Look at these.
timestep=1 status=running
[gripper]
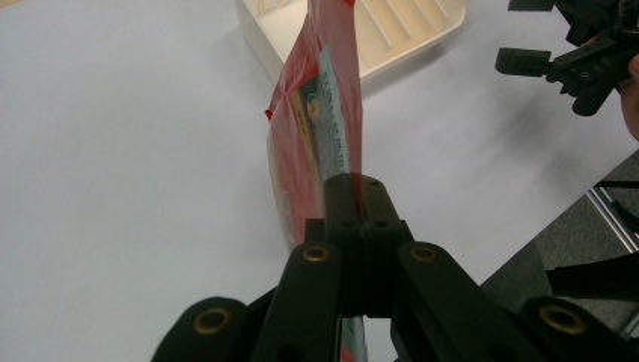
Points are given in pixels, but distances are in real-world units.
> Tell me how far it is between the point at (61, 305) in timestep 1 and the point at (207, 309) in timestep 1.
Best guess: 31.2 cm.
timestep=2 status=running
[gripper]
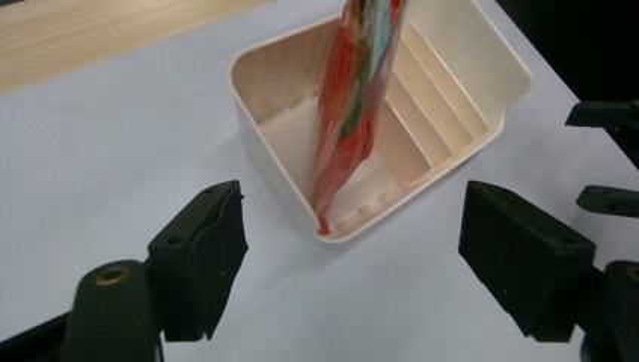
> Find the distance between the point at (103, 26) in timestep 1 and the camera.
I'd estimate 32.5 cm.
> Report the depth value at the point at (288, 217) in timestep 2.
Approximately 27.8 cm.
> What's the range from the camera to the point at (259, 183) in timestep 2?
I'd estimate 28.1 cm.
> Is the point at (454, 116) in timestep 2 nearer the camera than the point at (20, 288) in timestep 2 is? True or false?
false
